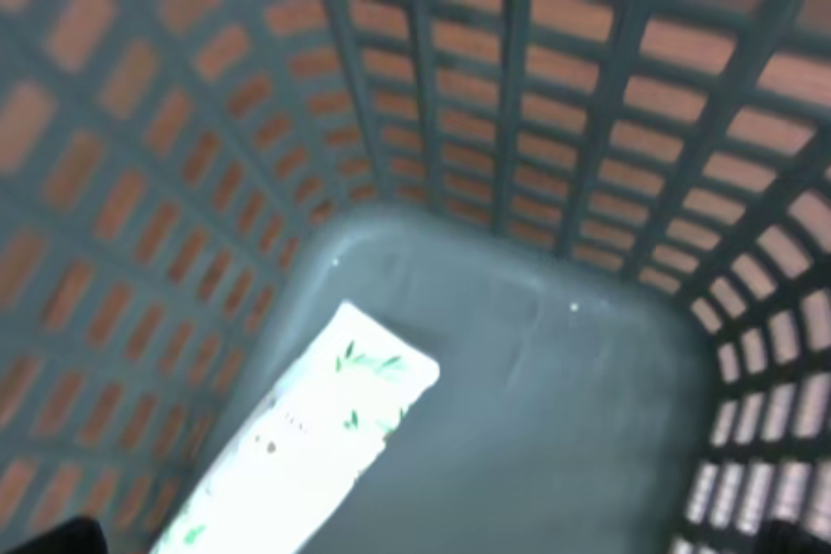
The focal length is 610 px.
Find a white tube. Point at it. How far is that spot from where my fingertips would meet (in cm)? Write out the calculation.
Where the fingertips would meet: at (413, 552), depth ≈ 9.5 cm
White tube: at (295, 457), depth ≈ 29.1 cm
Forward = object depth − fingertip depth = 29.1 − 9.5 = 19.6 cm
Right of the fingertips ≈ -5.9 cm
Down from the fingertips ≈ 2.4 cm
Total distance = √(forward² + right² + down²) = √(19.6² + (-5.9)² + 2.4²) = 20.6 cm
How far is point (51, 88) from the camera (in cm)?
17.1
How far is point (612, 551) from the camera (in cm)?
29.1
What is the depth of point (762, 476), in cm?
22.6
